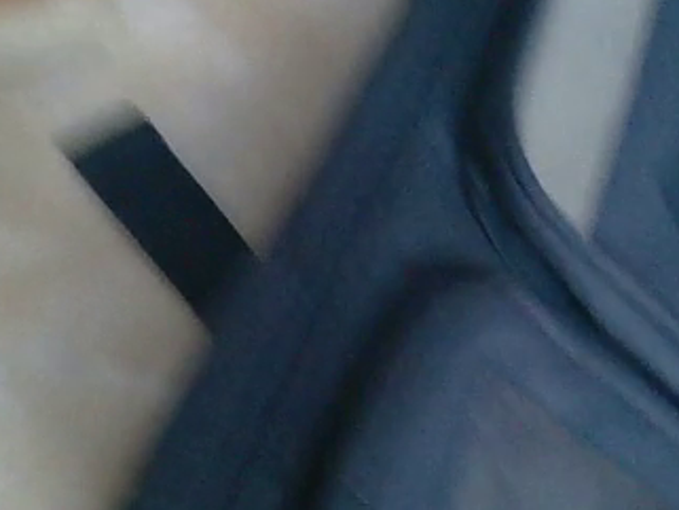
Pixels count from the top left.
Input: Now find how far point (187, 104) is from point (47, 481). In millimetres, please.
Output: 113
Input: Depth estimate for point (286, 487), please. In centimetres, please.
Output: 16.5
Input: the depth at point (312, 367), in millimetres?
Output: 178
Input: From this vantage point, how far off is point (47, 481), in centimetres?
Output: 19.5
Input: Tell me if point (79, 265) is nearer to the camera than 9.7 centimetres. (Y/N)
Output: N
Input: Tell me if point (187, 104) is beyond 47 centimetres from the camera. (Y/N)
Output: N
